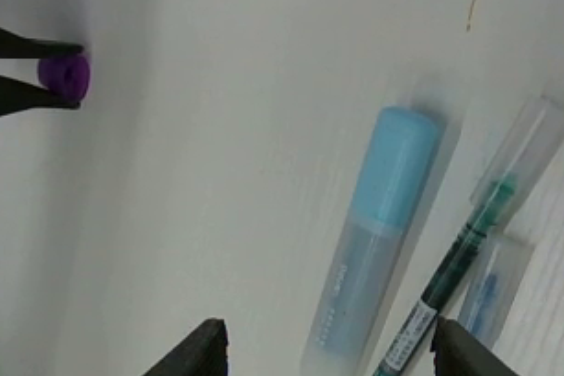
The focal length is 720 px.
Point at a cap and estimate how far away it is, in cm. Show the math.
Position in the image: (405, 138)
Endpoints: (378, 222), (413, 110)
Size in the image = √((413 - 378)² + (222 - 110)²) = 117 px
True size ≈ 4.3 cm
Depth = focal length · true size / size in the image = 720 · 4.3 / 117 = 26.5 cm
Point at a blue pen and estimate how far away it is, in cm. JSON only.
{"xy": [498, 272], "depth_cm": 25.3}
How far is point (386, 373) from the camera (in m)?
0.275
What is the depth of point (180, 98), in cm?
35.4
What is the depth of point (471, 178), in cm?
26.0
